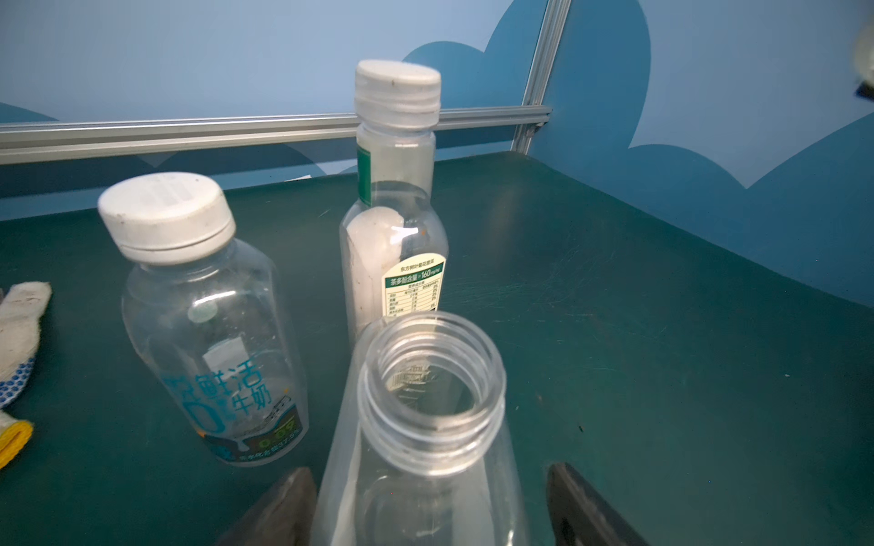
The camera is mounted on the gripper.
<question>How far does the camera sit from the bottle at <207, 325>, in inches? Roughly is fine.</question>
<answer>5</answer>
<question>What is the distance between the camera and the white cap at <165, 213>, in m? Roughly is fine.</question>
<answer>0.11</answer>
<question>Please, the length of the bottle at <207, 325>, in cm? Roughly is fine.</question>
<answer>16</answer>
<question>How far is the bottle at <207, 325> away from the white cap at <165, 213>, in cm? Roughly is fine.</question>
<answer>4</answer>
